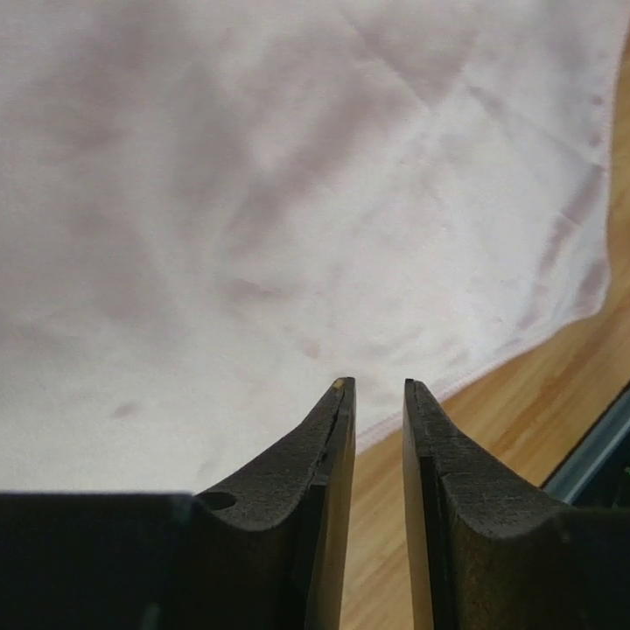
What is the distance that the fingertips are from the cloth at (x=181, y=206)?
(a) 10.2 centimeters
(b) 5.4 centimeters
(a)

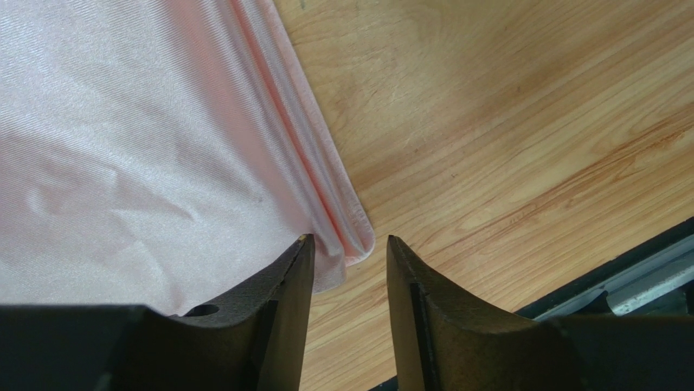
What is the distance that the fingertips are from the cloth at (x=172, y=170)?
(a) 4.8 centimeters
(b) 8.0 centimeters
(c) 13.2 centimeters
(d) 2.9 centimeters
(b)

